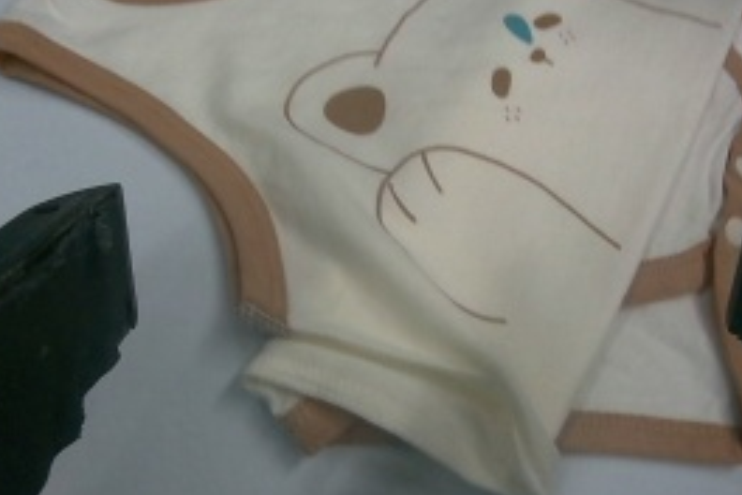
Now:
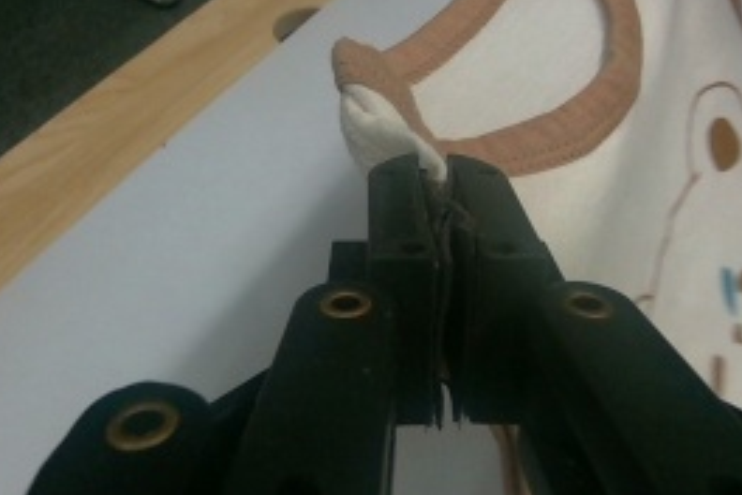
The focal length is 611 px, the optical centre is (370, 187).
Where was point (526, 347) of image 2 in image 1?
on the gripper
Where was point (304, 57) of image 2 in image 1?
out of view
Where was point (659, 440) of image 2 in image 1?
on the gripper
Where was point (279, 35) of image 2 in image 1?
out of view
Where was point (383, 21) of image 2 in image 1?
out of view
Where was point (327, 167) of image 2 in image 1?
out of view
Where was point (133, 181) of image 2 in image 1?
out of view
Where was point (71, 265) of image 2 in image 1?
out of view
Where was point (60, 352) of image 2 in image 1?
out of view
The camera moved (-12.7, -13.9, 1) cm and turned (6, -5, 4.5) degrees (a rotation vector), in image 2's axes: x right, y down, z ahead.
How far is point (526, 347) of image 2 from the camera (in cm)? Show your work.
Same point in image 1: it moves with the camera, so can't triangulate
Estimated depth: about 7.5 cm
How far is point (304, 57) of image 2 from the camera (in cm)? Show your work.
Same point in image 1: out of view, so can't triangulate
Estimated depth: about 38.4 cm
